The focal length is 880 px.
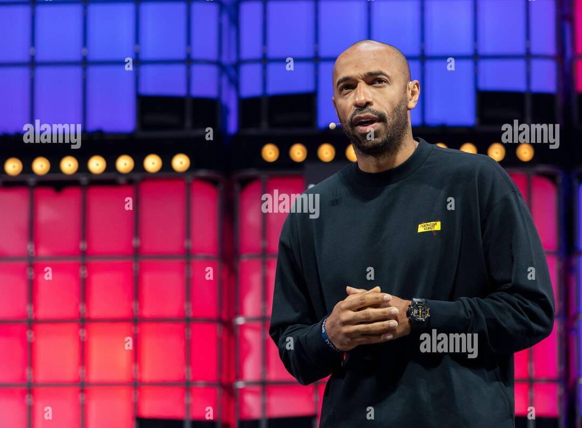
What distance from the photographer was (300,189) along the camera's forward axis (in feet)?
20.5

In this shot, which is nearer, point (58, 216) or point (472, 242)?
point (472, 242)

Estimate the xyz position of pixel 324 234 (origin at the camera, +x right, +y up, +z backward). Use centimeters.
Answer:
(8, -5, -208)

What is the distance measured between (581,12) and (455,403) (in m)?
5.02

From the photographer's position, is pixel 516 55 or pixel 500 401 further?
pixel 516 55

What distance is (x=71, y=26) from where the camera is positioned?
6355 mm

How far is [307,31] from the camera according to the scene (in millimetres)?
6273

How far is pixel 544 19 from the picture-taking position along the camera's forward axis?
6.26 meters

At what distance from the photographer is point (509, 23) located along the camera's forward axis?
6.22m

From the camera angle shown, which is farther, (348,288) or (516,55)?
(516,55)

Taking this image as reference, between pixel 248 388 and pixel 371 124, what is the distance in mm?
4410

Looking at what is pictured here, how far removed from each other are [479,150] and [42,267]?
10.4ft

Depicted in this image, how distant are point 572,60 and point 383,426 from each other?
16.2 feet

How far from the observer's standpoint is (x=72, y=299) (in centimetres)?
627

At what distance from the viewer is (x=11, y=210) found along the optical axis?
6305 millimetres

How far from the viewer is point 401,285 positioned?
196 cm

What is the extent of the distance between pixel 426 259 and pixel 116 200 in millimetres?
4635

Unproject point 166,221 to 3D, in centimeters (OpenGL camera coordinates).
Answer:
(-89, -5, -629)

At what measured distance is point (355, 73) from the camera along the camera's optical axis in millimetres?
2037

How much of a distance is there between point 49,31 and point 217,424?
3.04 meters

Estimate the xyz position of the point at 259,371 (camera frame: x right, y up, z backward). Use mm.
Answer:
(-223, -1097, -6146)
